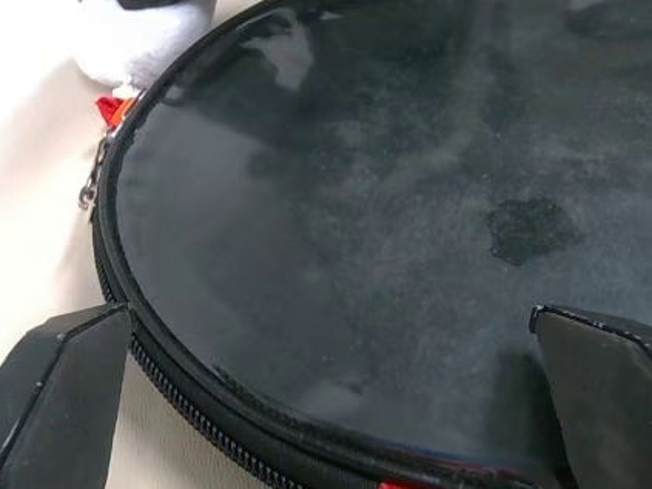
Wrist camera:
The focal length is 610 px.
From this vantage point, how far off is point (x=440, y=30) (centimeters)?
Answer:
Approximately 17.9 cm.
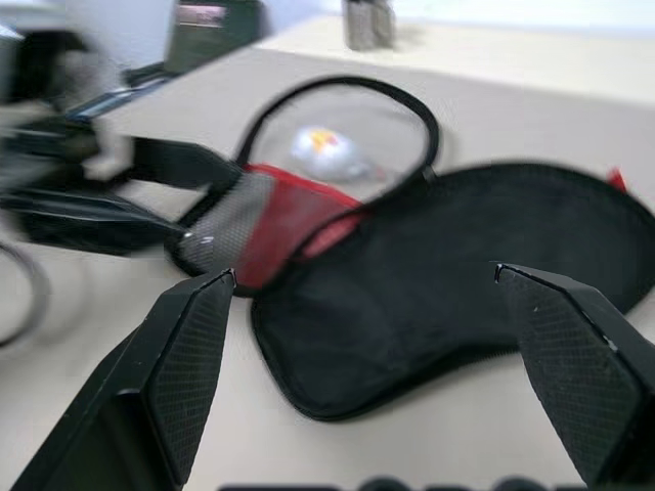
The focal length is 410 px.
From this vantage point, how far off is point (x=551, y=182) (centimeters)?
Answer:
Approximately 31.0 cm.
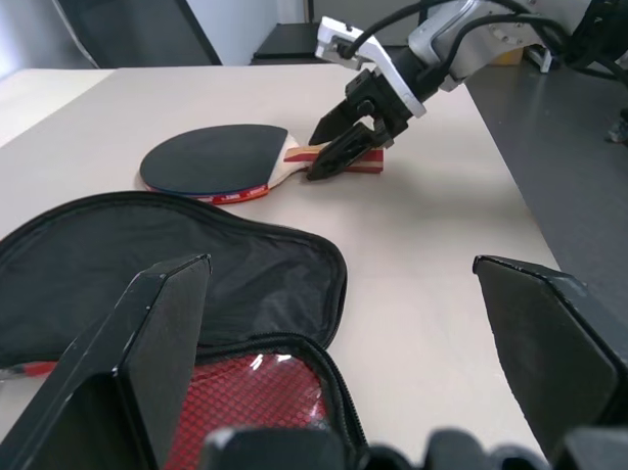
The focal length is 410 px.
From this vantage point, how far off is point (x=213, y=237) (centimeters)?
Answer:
Approximately 33.6 cm.
